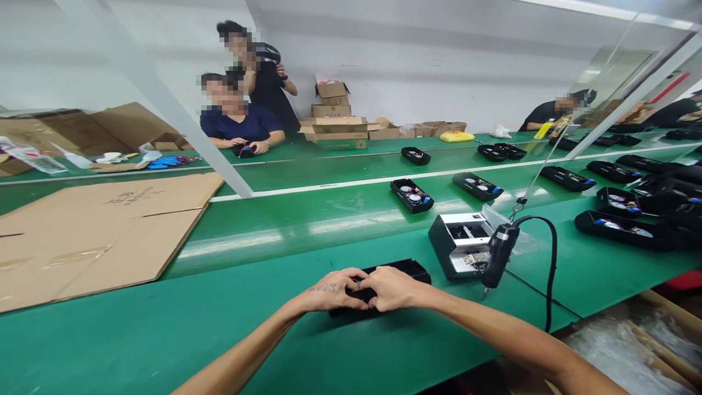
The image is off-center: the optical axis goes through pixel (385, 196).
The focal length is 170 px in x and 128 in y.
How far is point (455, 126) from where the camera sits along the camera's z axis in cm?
302.9

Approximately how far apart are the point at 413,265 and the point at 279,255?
0.40 meters

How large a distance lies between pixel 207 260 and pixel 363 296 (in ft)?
1.65

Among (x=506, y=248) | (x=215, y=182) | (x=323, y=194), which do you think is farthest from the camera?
(x=215, y=182)

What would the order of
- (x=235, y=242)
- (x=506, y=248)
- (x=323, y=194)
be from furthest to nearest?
(x=323, y=194)
(x=235, y=242)
(x=506, y=248)

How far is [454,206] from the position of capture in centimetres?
75.3

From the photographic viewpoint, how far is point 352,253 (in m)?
0.53

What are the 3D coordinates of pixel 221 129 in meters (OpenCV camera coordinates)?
(-1.153, -0.627, 1.209)

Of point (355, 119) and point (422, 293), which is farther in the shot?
point (355, 119)

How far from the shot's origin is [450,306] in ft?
0.96

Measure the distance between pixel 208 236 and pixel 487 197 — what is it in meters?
1.09

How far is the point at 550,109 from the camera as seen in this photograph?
1803mm

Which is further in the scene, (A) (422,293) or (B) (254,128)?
(B) (254,128)

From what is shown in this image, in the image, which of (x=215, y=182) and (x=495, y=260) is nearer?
(x=495, y=260)

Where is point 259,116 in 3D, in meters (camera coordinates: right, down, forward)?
(-0.941, -0.793, 1.285)

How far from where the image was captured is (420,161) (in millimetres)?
1055

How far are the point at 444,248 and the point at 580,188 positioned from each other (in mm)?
984

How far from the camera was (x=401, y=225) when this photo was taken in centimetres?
64.0

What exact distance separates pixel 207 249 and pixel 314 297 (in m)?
0.50

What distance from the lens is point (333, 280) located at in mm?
337

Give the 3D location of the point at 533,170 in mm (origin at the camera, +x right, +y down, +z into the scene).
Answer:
(900, -213, 1043)

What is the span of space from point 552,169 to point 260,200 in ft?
4.89

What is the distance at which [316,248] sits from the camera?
544mm
